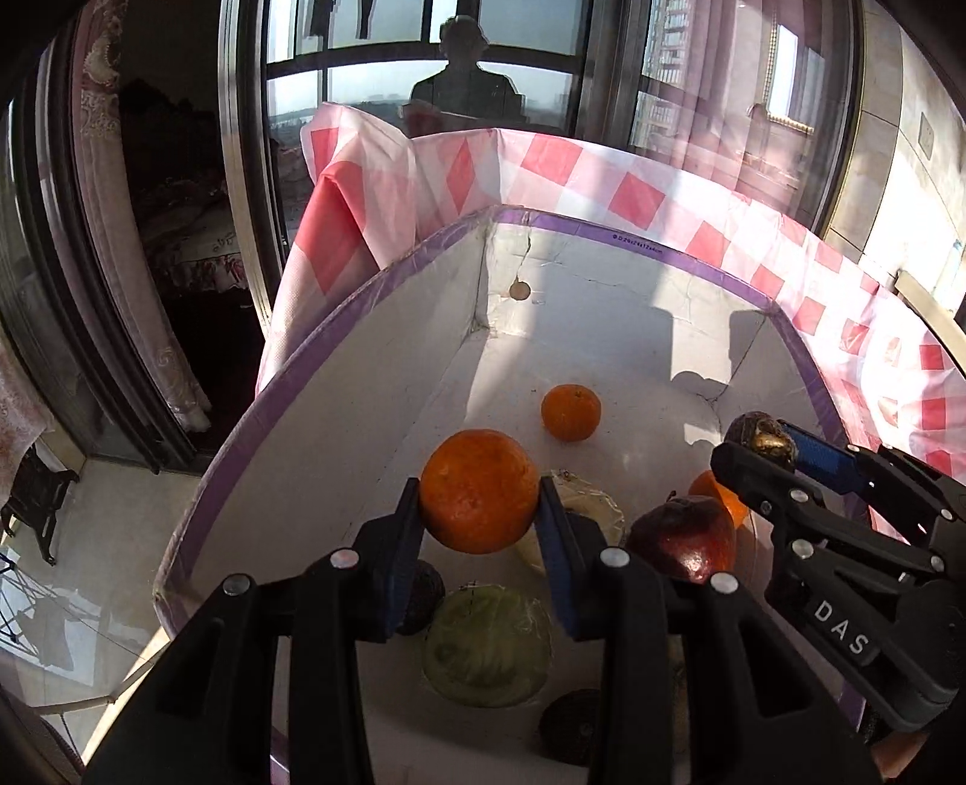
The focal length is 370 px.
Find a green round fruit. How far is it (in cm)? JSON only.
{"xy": [488, 639], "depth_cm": 13.5}
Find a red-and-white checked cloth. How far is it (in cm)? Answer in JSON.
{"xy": [387, 189], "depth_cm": 16.8}
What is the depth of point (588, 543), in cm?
8.4
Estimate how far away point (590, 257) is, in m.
0.269
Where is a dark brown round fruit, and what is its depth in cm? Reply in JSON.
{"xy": [686, 538], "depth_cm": 15.2}
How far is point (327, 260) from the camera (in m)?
0.151
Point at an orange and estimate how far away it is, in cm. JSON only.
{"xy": [477, 483], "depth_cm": 10.2}
